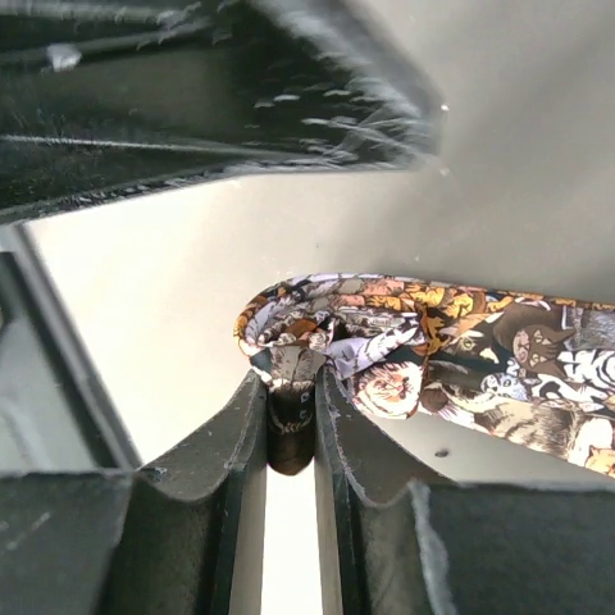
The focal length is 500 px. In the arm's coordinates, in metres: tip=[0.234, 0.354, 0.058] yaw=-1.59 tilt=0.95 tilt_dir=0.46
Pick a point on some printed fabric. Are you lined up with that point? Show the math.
Printed fabric: at (601, 387)
Spot straight below the gripper: (361, 359)
Error right in the picture ≈ 0.079 m
Error up in the picture ≈ 0.003 m
Picture right, in the arm's axes = (cos(yaw), sin(yaw)) = (cos(-1.59), sin(-1.59)) = (-0.019, -1.000)
Picture up, in the arm's axes = (-sin(yaw), cos(yaw)) = (1.000, -0.019)
Move = error right · picture right + error up · picture up = 0.079 · (-0.019, -1.000) + 0.003 · (1.000, -0.019) = (0.001, -0.079) m
Goal = tip + move = (0.234, 0.354) + (0.001, -0.079) = (0.235, 0.275) m
Length of the move = √(0.001² + (-0.079)²) = 0.079 m
Lined up (within 0.02 m)? 0.079 ≥ 0.02, so no
